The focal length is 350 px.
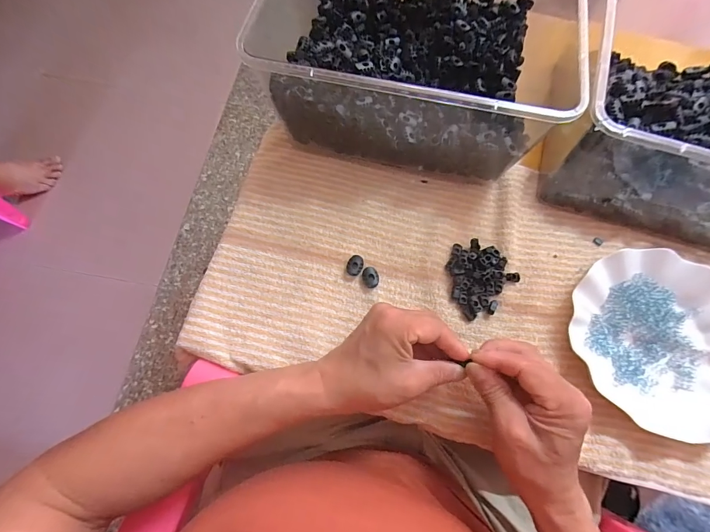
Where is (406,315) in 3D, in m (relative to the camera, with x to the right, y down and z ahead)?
(0.041, 0.040, 0.286)

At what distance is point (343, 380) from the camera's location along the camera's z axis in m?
0.284

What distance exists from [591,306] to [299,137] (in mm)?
366

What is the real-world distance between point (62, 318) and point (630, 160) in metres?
1.610

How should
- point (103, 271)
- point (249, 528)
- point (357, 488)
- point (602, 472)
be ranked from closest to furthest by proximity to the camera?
point (249, 528), point (357, 488), point (602, 472), point (103, 271)

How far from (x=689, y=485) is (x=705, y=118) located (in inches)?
14.49

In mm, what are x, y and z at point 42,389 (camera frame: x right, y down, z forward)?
(-1019, 403, 1150)

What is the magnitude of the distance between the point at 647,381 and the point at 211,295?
0.450m

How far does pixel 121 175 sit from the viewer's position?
1.191 meters

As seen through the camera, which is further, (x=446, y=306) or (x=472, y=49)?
(x=472, y=49)

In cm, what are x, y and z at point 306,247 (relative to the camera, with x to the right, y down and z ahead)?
(-5.5, -2.2, 40.0)

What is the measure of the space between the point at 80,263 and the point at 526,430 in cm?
145.6

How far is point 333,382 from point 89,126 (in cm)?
127.4

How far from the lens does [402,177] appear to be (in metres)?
0.428

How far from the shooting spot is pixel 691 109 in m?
0.379

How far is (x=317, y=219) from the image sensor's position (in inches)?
16.19

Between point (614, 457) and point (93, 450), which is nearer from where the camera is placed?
point (93, 450)

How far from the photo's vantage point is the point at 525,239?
40.3 centimetres

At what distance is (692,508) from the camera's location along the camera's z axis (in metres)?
0.700

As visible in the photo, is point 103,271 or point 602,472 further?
point 103,271

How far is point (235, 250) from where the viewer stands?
39.7 centimetres

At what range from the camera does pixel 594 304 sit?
36.4 cm

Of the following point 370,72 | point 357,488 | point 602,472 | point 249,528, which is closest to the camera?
point 249,528
